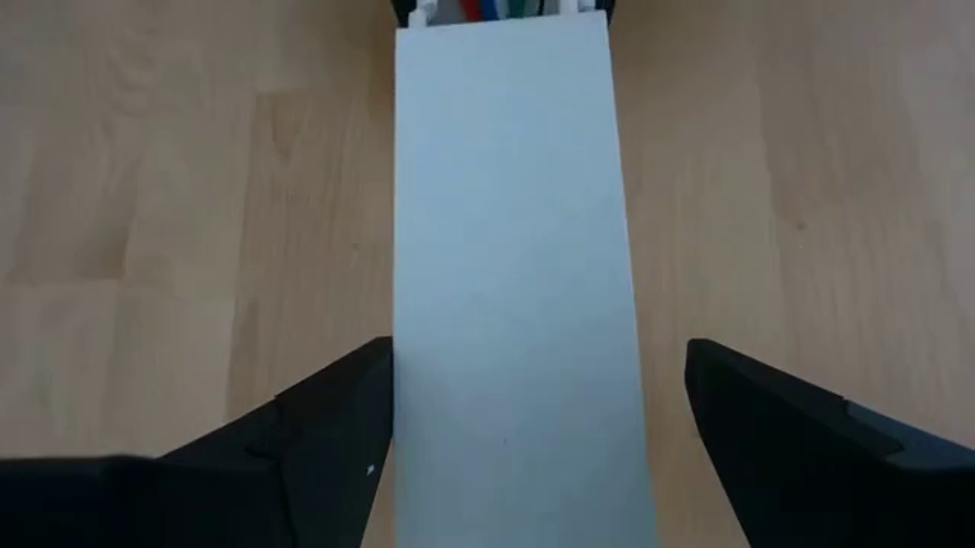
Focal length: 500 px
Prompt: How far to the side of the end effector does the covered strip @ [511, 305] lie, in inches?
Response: left 0.3

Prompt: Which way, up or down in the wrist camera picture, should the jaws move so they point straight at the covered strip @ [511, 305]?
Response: up

